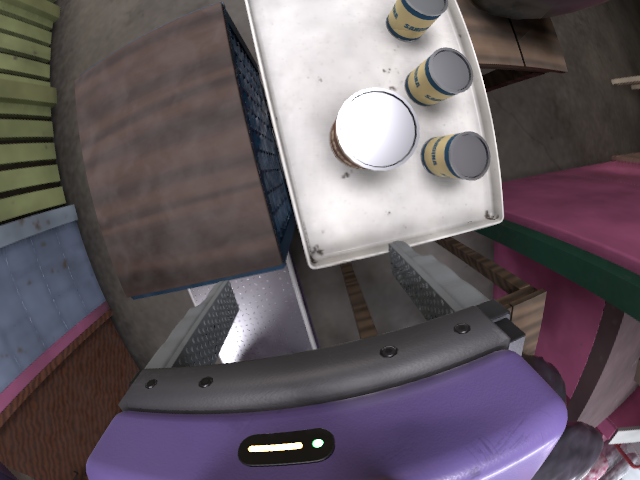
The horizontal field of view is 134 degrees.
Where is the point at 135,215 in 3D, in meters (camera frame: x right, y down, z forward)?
(-0.277, -0.037, 0.348)

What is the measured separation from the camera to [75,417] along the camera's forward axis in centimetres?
82.2

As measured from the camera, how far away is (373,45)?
0.30 meters

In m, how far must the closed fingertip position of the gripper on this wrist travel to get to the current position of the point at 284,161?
0.19

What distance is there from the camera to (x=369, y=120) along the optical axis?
23.5 centimetres

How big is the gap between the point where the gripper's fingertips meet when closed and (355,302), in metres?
0.68

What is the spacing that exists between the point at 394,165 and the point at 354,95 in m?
0.07

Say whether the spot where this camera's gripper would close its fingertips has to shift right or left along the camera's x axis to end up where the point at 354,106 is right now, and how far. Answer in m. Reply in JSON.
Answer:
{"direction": "right", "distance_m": 0.038}

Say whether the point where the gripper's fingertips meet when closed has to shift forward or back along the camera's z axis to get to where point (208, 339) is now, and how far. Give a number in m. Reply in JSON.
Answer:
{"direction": "back", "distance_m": 0.054}

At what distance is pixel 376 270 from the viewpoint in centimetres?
136.5

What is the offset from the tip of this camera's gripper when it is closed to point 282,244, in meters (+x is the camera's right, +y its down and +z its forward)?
(-0.051, -0.019, 0.232)

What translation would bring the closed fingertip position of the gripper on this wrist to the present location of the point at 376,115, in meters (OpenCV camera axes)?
(0.059, -0.142, 0.050)

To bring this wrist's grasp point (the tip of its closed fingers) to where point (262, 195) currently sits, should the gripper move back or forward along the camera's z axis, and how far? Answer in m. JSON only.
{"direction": "forward", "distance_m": 0.165}

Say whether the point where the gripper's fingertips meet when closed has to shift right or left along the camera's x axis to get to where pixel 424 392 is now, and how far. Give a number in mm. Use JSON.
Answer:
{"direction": "right", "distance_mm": 27}

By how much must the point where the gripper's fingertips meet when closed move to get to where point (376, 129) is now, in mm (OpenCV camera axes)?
(59, -129, 53)

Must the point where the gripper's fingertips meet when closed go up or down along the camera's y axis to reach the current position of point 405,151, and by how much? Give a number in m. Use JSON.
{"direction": "up", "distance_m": 0.110}

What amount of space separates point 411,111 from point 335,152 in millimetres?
113

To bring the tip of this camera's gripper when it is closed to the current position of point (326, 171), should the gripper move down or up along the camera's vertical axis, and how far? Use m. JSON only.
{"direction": "up", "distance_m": 0.115}

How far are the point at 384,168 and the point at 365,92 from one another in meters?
0.07

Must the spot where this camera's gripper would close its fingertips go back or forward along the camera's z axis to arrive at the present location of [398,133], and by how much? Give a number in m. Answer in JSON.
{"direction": "forward", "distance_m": 0.055}
